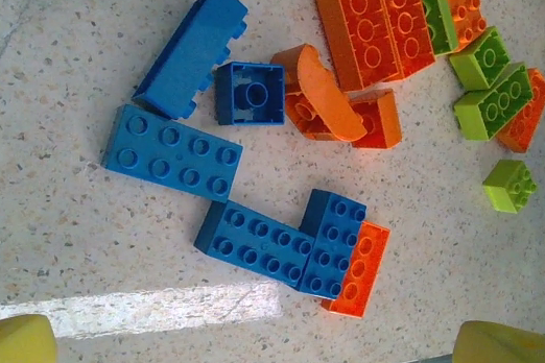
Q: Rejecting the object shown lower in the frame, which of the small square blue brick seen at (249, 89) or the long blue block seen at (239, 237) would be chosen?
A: the small square blue brick
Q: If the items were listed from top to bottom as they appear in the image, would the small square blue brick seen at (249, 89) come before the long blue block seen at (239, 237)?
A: yes
